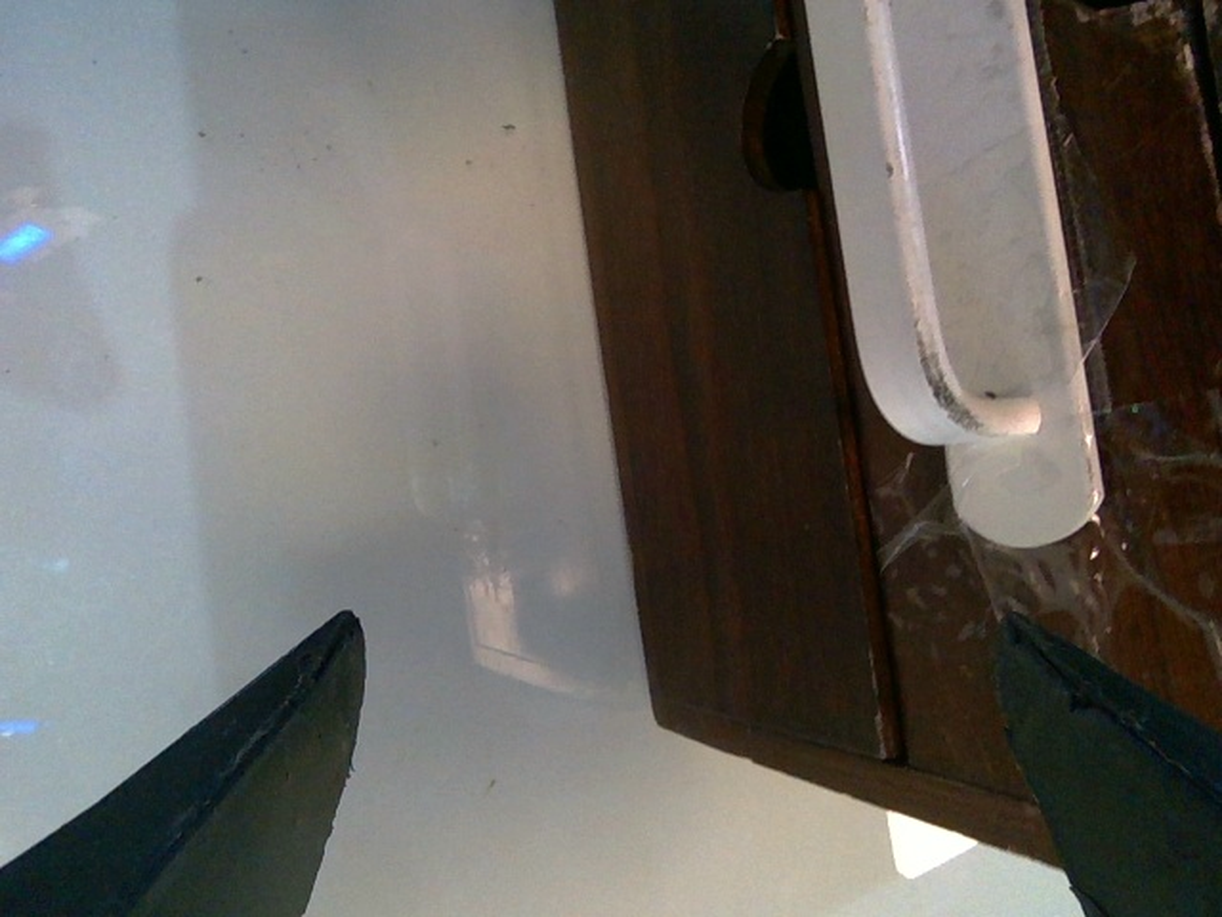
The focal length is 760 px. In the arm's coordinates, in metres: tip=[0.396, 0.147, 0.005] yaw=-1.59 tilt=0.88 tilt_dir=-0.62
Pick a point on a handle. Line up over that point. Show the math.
Handle: at (955, 230)
Going straight down, the gripper lands at: (333, 605)
Offset right in the picture ≈ 0.064 m
Offset up in the picture ≈ 0.074 m
Picture right, in the arm's axes = (cos(yaw), sin(yaw)) = (cos(-1.59), sin(-1.59)) = (-0.019, -1.000)
Picture up, in the arm's axes = (-sin(yaw), cos(yaw)) = (1.000, -0.019)
Move = offset right * picture right + offset up * picture up = 0.064 * (-0.019, -1.000) + 0.074 * (1.000, -0.019) = (0.073, -0.065) m
New position = tip + move = (0.396, 0.147) + (0.073, -0.065) = (0.469, 0.082) m
Distance to move = sqrt(0.073^2 + (-0.065)^2) = 0.098 m
Lined up before the move (within 0.02 m)? 0.098 >= 0.02, so no
